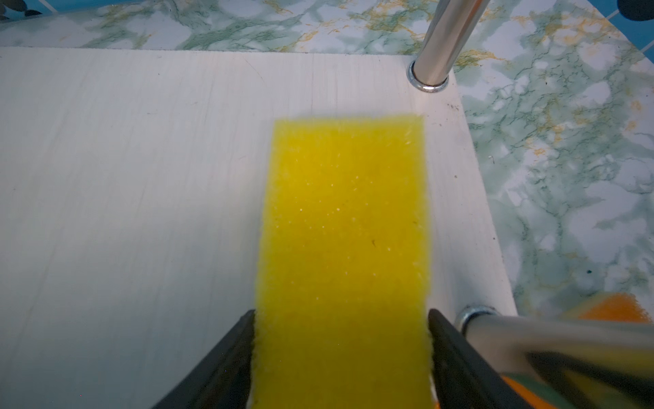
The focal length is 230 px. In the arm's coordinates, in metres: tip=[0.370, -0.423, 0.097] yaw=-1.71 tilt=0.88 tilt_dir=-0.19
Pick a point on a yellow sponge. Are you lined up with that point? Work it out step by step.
Yellow sponge: at (343, 347)
Where the gripper would land if lowered vertically: (339, 322)
Offset right in the image ≈ 0.002 m
Offset up in the image ≈ -0.008 m
Image right, in the arm's axes = (cos(yaw), sin(yaw)) = (cos(-1.71), sin(-1.71)) = (-0.139, -0.990)
Image up, in the arm's axes = (-sin(yaw), cos(yaw)) = (0.990, -0.139)
Move = offset right × image right + offset up × image up = 0.002 × (-0.139, -0.990) + (-0.008) × (0.990, -0.139) = (-0.008, -0.001) m
Goal = tip + move = (0.370, -0.423) + (-0.008, -0.001) = (0.362, -0.424) m
Distance to move = √((-0.008)² + (-0.001)²) = 0.008 m
Lined up (within 0.02 m)? 0.008 < 0.02, so yes
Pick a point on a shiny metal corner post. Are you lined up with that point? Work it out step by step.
Shiny metal corner post: at (457, 16)
Where the gripper would land if lowered vertically: (339, 322)
Offset right in the image ≈ 0.062 m
Offset up in the image ≈ 0.139 m
Image right, in the arm's axes = (cos(yaw), sin(yaw)) = (cos(-1.71), sin(-1.71)) = (-0.139, -0.990)
Image up, in the arm's axes = (-sin(yaw), cos(yaw)) = (0.990, -0.139)
Move = offset right × image right + offset up × image up = 0.062 × (-0.139, -0.990) + 0.139 × (0.990, -0.139) = (0.129, -0.081) m
Goal = tip + move = (0.370, -0.423) + (0.129, -0.081) = (0.499, -0.504) m
Distance to move = √(0.129² + (-0.081)²) = 0.152 m
Lined up (within 0.02 m)? 0.152 ≥ 0.02, so no
